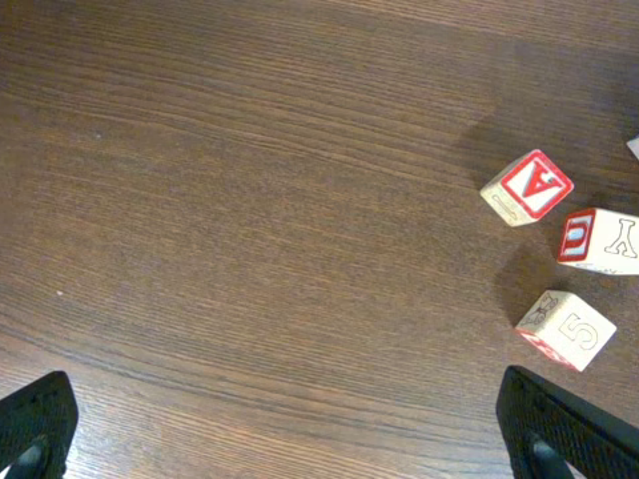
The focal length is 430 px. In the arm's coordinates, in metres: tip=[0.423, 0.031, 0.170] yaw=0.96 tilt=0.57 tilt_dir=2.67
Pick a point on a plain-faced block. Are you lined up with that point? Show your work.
Plain-faced block: at (565, 327)
Spot straight below the gripper: (312, 324)
Gap right in the picture ≈ 0.136 m
Gap up in the picture ≈ 0.003 m
Picture right, in the arm's axes = (cos(yaw), sin(yaw)) = (cos(0.96), sin(0.96)) = (0.574, 0.819)
Picture up, in the arm's axes = (-sin(yaw), cos(yaw)) = (-0.819, 0.574)
Move = gap right · picture right + gap up · picture up = 0.136 · (0.574, 0.819) + 0.003 · (-0.819, 0.574) = (0.076, 0.113) m
Target = tip + move = (0.423, 0.031) + (0.076, 0.113) = (0.499, 0.144) m
Length of the move = √(0.076² + 0.113²) = 0.136 m
Lined up (within 0.02 m)? 0.136 ≥ 0.02, so no
